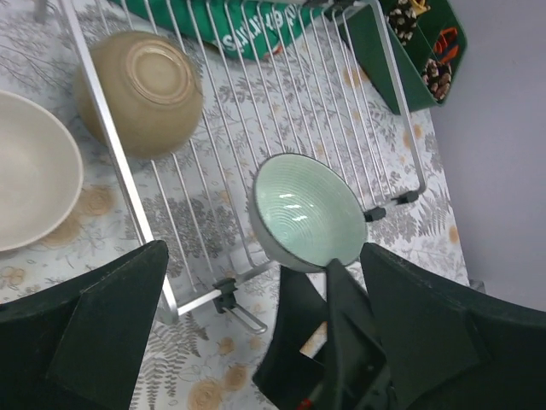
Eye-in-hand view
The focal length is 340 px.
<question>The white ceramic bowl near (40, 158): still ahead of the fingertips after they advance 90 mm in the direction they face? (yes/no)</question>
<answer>yes</answer>
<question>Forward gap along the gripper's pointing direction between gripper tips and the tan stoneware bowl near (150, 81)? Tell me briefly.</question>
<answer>I'd say 158 mm.</answer>
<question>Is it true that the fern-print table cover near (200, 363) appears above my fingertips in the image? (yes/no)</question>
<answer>No.</answer>
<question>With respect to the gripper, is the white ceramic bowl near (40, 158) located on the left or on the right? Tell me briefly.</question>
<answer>Confirmed: left.</answer>
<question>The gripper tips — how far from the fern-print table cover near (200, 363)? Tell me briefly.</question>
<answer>Around 271 mm to the fern-print table cover.</answer>
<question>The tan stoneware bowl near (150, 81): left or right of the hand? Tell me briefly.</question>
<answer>For the tan stoneware bowl near (150, 81), it's left.</answer>
